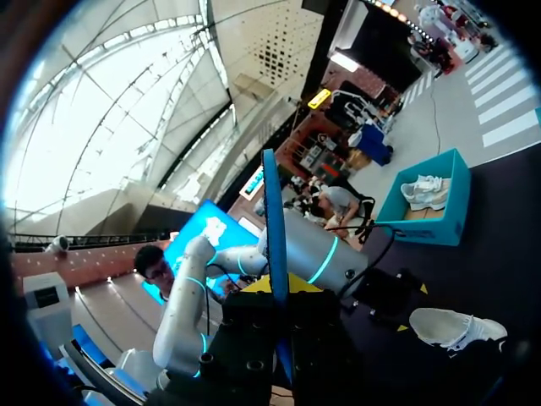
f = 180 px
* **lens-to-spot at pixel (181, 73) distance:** 2.9 metres
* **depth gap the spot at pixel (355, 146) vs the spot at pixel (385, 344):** 3.0 metres
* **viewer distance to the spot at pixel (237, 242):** 1.5 metres
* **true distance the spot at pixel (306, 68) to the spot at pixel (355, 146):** 3.9 metres
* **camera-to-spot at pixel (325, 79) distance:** 5.4 metres
